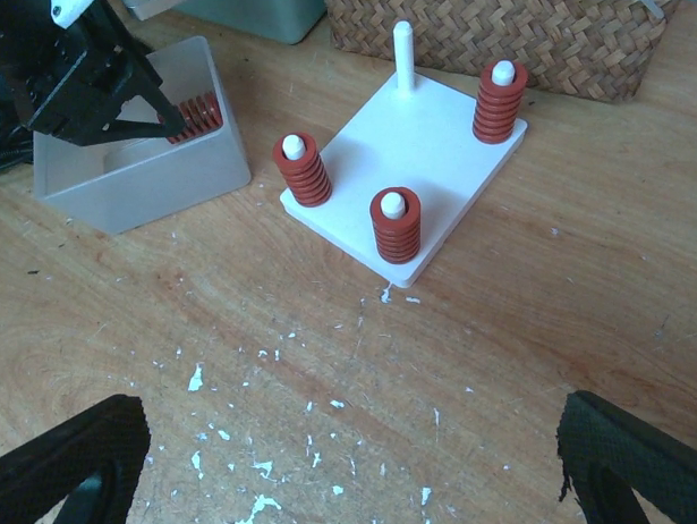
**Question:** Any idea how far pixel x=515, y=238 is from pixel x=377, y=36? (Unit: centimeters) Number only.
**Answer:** 20.8

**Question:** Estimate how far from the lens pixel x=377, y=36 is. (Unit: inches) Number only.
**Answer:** 14.7

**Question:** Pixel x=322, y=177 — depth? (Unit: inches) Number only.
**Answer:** 12.1

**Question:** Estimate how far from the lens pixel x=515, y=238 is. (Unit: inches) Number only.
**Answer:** 12.2

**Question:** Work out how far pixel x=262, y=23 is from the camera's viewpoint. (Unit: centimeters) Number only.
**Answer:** 41.0

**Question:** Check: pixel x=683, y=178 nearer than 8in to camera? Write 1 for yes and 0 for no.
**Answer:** 0

